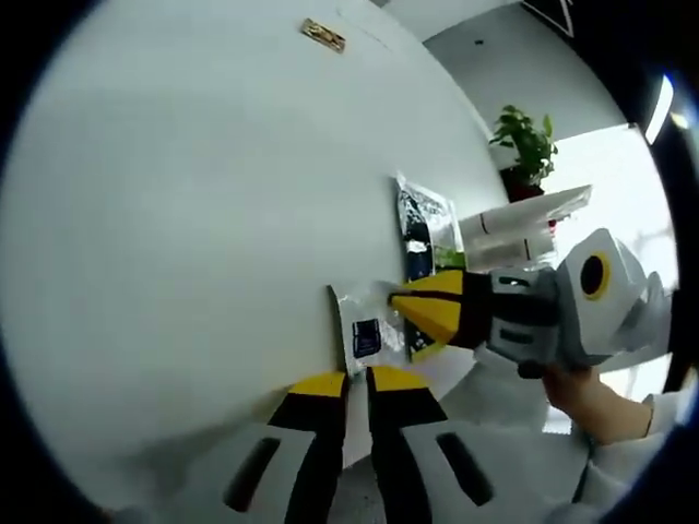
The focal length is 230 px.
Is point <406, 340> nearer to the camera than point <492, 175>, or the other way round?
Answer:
Point <406, 340>.
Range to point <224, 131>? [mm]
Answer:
Around 96 mm.
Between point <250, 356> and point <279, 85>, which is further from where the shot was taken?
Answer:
Point <279, 85>.
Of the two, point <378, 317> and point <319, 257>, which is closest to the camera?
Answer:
Point <319, 257>.
